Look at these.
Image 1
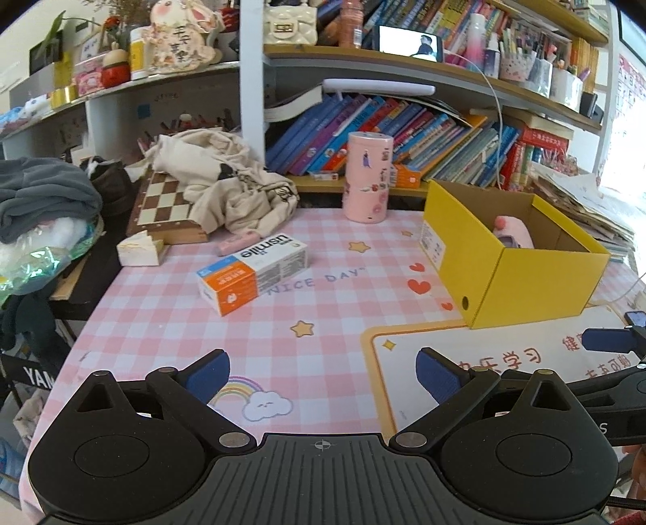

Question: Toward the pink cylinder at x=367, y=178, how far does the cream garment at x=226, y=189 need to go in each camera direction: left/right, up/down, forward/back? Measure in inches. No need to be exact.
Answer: 10 inches to the right, 1 inch up and 2 inches forward

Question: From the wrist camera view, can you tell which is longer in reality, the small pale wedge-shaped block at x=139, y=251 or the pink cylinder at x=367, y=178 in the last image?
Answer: the pink cylinder

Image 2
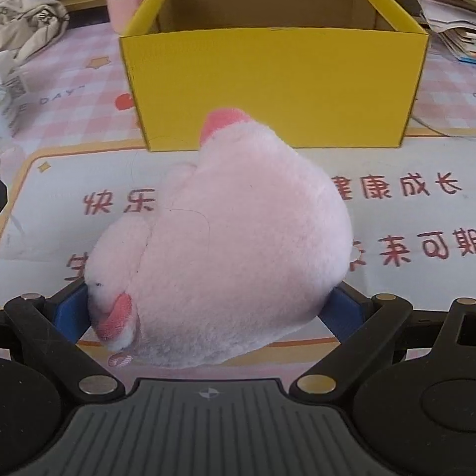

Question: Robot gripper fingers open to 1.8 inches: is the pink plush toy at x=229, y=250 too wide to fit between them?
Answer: yes

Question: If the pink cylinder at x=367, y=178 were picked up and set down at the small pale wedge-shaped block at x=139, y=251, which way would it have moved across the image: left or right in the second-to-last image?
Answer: left

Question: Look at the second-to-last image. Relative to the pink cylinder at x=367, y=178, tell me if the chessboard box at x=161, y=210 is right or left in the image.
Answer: left

